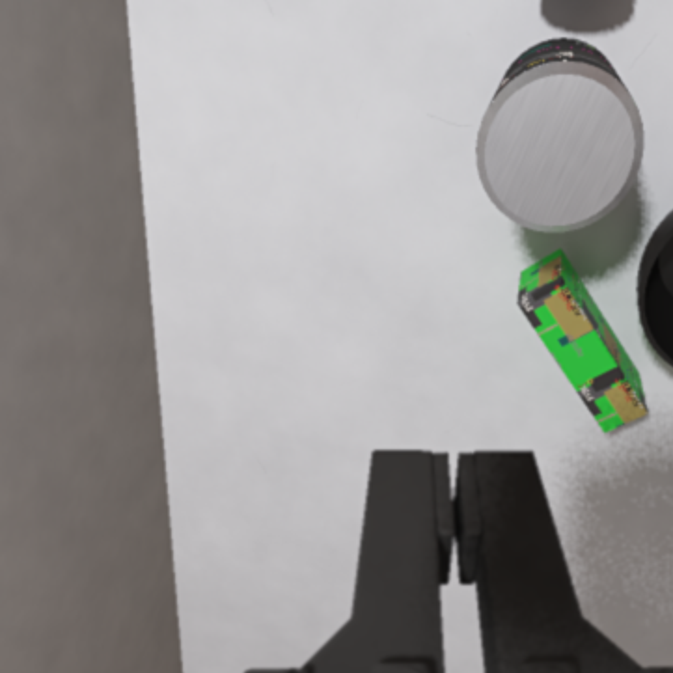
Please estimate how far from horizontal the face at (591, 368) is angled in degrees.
0°

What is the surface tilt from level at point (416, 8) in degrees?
0°

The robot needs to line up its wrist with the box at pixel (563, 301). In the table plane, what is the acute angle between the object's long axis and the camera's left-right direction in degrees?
51°

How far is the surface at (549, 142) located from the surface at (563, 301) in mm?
121 millimetres

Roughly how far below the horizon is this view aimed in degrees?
59°

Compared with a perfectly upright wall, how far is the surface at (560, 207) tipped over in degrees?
90°

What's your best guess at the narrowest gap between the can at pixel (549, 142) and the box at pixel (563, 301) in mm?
47 millimetres

